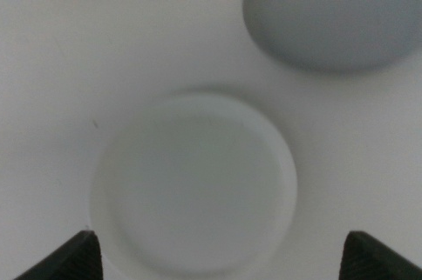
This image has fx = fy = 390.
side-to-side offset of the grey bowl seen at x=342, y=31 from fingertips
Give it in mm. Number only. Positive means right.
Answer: 130
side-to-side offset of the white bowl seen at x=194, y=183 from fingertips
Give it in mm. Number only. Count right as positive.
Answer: -11
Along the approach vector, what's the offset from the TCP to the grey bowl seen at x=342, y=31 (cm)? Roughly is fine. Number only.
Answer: 30
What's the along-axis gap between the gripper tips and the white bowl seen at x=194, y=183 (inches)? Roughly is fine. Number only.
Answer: 9
